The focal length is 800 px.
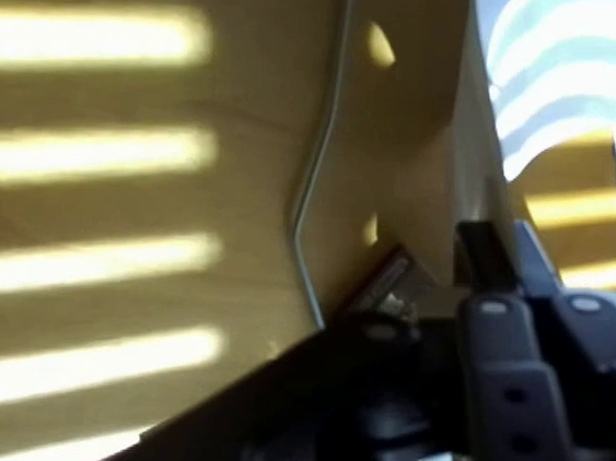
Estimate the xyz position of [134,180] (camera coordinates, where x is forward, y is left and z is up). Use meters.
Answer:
(0.209, 0.045, 0.013)

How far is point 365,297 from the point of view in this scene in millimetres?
254

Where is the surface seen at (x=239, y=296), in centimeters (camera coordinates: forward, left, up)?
(23.7, 2.0, -1.9)

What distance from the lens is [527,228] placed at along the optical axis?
0.524ft

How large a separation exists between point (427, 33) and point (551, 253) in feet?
0.333

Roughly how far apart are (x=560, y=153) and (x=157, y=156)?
138 mm

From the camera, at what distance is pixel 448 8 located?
0.227 m

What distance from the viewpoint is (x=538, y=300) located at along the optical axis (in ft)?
0.435

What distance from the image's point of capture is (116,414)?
236 millimetres

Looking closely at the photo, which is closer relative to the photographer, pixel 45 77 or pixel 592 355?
pixel 592 355

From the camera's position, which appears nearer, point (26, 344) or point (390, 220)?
point (26, 344)

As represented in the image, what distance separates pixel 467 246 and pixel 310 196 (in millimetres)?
85

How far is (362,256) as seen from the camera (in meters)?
0.250

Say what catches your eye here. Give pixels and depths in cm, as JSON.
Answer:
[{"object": "stapler", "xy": [395, 284], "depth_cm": 25.4}]

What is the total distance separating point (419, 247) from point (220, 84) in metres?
0.088

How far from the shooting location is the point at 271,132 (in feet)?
0.722

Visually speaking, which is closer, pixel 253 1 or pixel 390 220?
pixel 253 1

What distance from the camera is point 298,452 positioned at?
0.103m
